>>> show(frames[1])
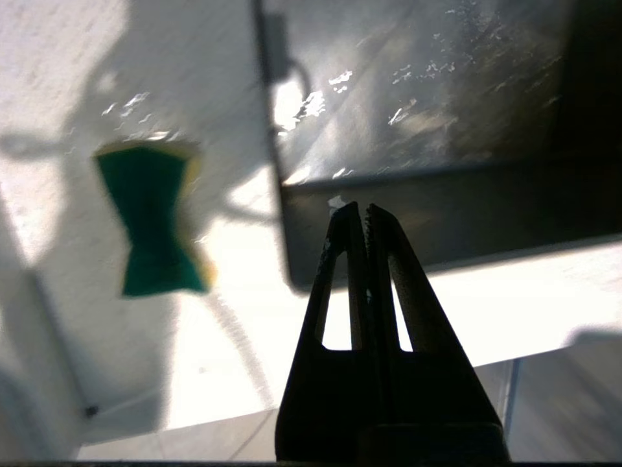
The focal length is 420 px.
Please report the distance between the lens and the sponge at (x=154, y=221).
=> 26.9 centimeters
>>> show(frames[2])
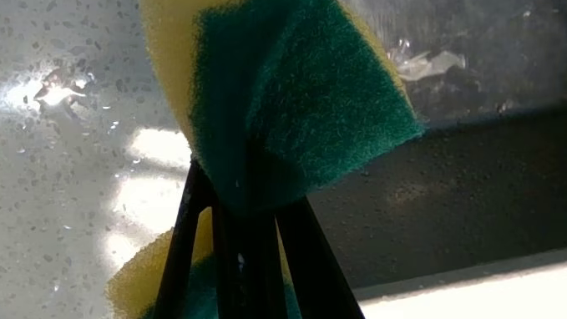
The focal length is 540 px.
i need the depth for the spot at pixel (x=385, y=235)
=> 38.2 centimeters
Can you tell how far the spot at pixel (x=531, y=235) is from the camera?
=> 37.0 centimeters
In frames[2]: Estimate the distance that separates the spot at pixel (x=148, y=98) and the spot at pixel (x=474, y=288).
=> 21.4 centimeters
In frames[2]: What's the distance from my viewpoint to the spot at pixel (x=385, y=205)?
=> 42.1 centimeters
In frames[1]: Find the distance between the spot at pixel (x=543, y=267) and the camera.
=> 33.5 centimeters
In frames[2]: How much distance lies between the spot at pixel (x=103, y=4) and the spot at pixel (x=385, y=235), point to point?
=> 24.1 centimeters
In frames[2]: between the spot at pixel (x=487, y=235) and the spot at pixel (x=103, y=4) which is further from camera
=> the spot at pixel (x=487, y=235)
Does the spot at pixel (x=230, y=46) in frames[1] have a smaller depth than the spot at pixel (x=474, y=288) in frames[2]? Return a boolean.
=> true
